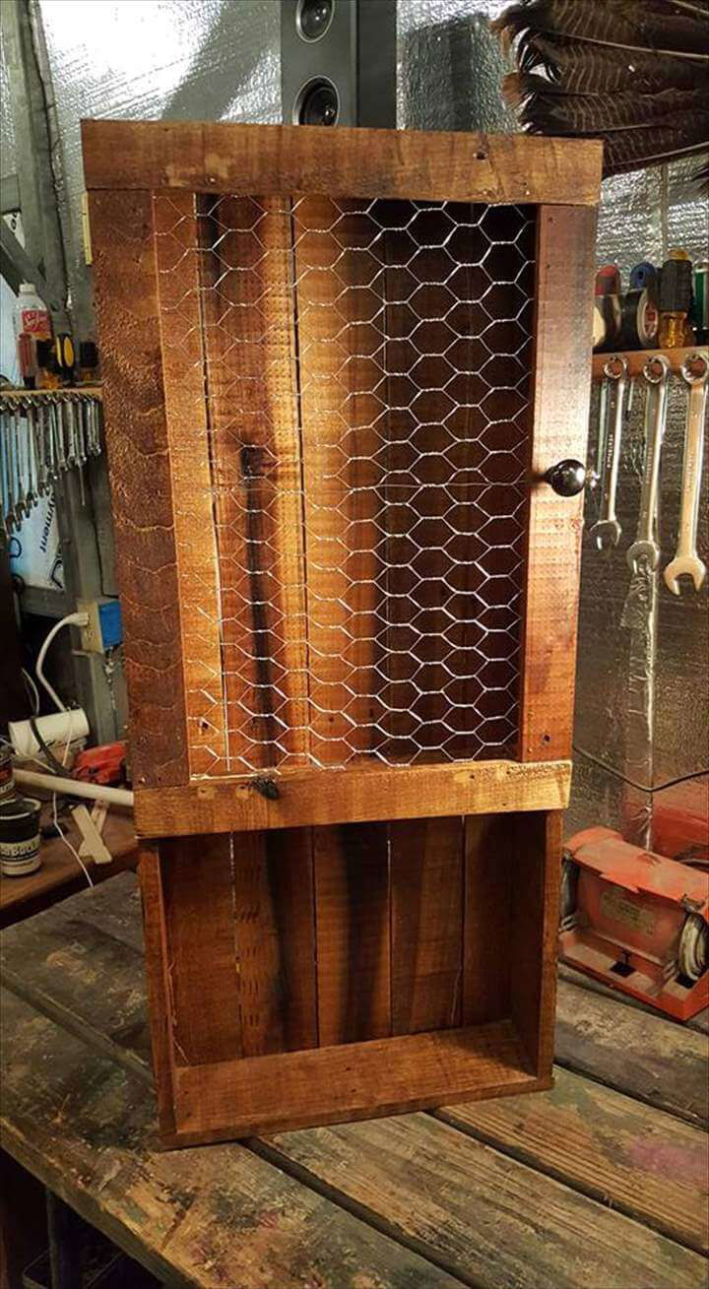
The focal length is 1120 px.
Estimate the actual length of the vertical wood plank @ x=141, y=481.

~40.6 cm

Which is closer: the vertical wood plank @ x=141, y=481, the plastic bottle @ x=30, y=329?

The vertical wood plank

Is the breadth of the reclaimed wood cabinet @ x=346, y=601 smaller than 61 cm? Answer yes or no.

Yes

